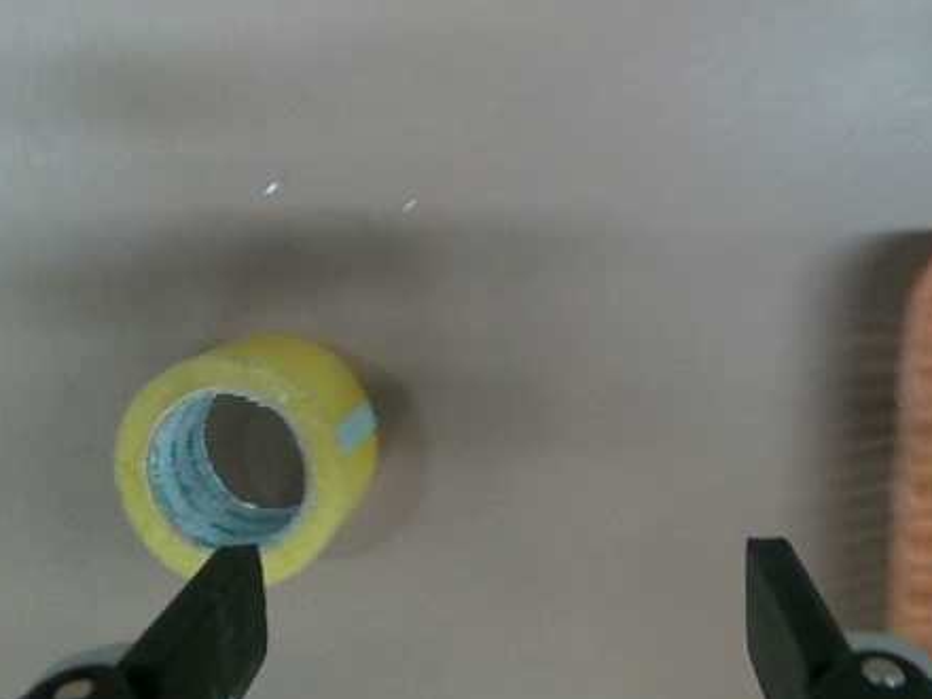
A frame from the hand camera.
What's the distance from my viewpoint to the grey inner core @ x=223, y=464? The distance between the camera and the grey inner core @ x=223, y=464 comes out to 0.396 m.
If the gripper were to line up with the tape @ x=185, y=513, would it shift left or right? To reach the tape, the hand has to go left.
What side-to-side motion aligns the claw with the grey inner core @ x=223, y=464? The left/right displacement of the grey inner core @ x=223, y=464 relative to the tool tip is 0.151 m to the left.
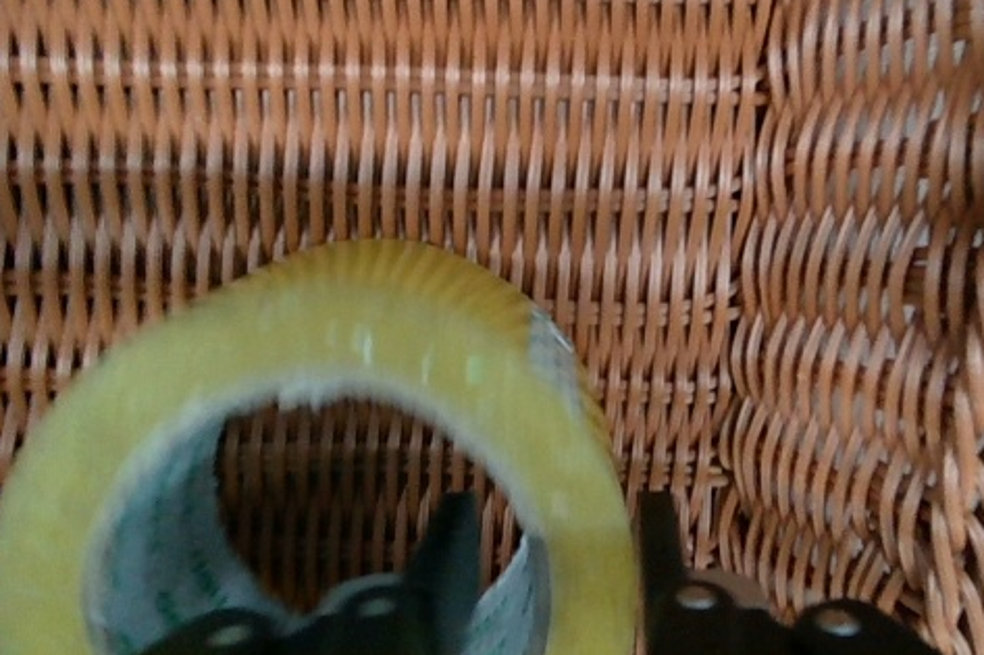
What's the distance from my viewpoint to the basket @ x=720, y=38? The distance between the camera and the basket comes out to 0.171 m.
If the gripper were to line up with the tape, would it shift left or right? To reach the tape, the hand has to go left.
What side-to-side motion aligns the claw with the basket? The left/right displacement of the basket relative to the tool tip is 0.035 m to the right.
